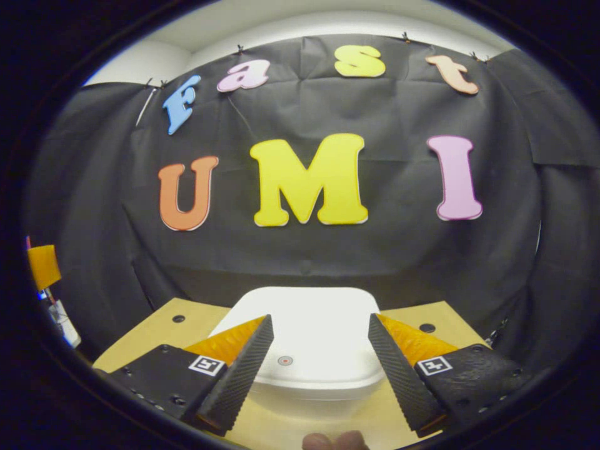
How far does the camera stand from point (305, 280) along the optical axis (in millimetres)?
590

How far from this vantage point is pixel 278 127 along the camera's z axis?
0.567 m

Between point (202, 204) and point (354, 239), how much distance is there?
52.7cm

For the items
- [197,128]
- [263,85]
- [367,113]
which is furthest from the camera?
[197,128]

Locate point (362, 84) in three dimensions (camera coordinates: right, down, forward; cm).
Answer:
(19.1, -54.9, 48.5)

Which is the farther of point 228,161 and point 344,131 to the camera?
point 228,161

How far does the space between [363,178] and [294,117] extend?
1.040 feet

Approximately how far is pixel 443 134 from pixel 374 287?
1.961 ft

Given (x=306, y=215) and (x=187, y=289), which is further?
(x=187, y=289)

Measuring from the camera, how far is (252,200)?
607 mm

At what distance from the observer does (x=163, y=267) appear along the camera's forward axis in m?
0.714

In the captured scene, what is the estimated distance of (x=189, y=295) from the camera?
2.305 feet

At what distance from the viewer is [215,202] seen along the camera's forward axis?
63.5 centimetres

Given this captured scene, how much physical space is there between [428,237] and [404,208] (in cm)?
12.5

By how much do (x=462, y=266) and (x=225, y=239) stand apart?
2.653 ft

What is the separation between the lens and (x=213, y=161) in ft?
2.074

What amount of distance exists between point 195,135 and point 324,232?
0.672 m

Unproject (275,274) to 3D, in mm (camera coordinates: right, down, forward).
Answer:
(-78, 176, 607)

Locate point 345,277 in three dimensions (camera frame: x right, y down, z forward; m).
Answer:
(0.133, 0.179, 0.563)

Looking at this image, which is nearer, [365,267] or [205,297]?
[365,267]

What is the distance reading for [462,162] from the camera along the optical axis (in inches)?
16.34

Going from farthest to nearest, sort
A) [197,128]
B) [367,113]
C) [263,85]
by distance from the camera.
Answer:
[197,128], [263,85], [367,113]

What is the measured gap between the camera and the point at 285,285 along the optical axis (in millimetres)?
604
